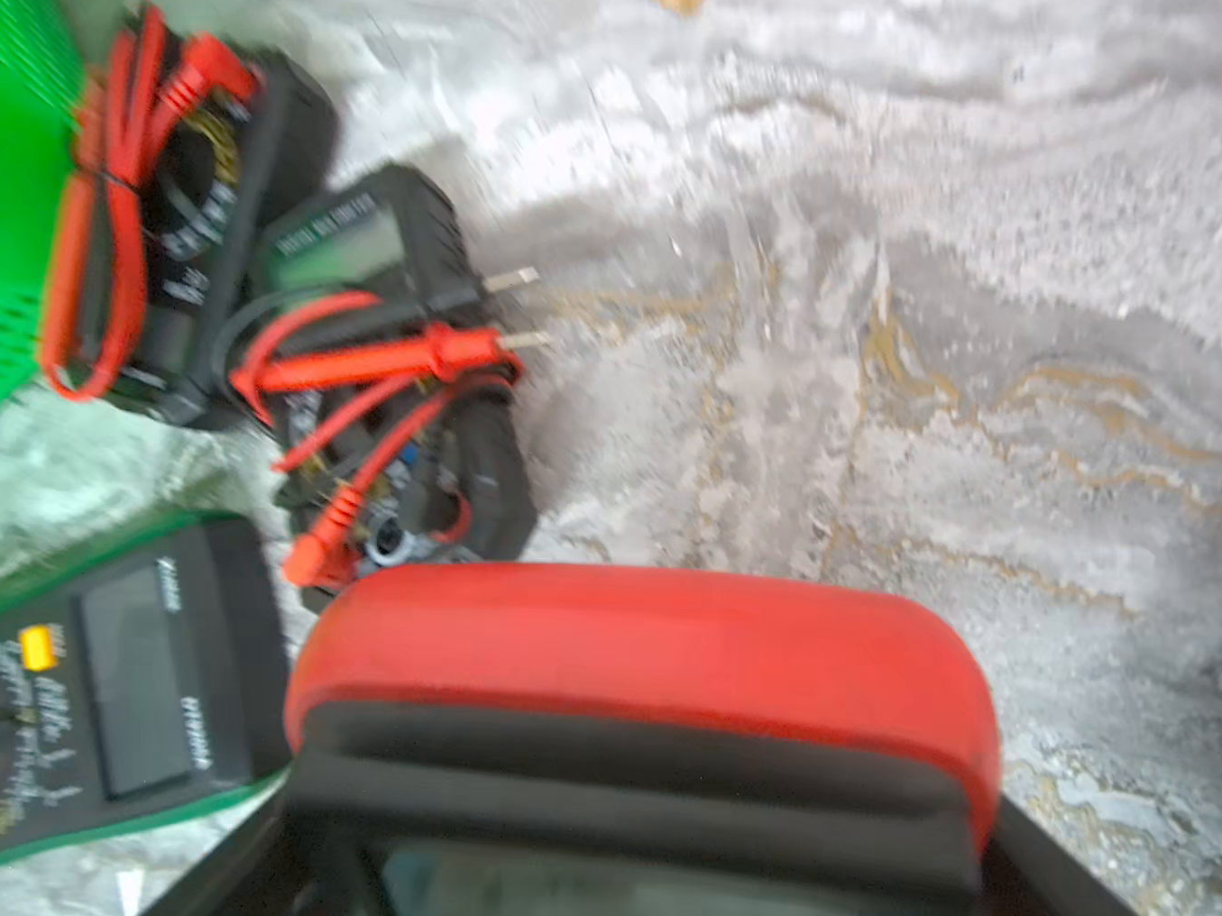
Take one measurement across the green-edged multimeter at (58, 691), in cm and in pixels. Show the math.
Actual span ≈ 8.0 cm
Opposite edges: (31, 589), (97, 837)
Apparent span = sqrt((97 - 31)^2 + (837 - 589)^2) = 257 px
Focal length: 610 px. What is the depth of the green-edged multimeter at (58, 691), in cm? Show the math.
Depth = focal length * actual span / apparent span = 610 * 8.0 / 257 = 19.0 cm
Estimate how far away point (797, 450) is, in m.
0.176
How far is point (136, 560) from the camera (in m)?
0.197
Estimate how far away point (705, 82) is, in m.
0.191
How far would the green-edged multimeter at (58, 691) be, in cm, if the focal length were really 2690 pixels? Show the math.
Depth = focal length * actual span / apparent span = 2690 * 8.0 / 257 = 83.7 cm
